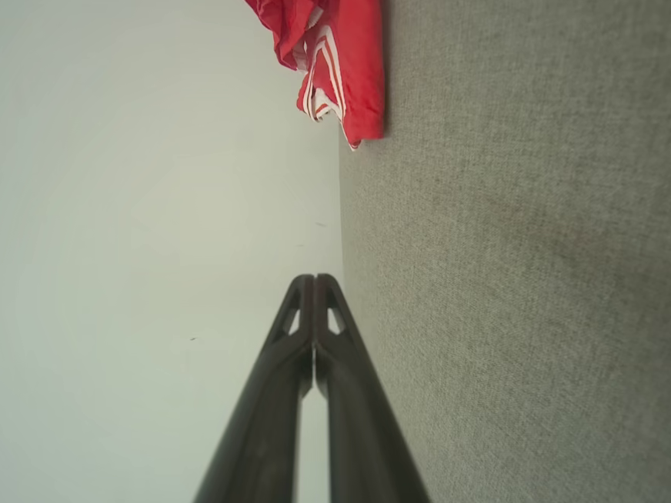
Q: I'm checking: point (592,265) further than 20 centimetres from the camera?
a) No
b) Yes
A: a
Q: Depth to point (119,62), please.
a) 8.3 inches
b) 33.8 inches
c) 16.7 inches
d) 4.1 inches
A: c
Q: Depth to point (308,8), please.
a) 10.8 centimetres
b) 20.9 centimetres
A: b
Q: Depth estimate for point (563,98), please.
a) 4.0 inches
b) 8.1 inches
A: a
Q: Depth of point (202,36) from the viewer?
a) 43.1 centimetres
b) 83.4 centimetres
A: a
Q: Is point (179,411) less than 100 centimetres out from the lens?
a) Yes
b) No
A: a
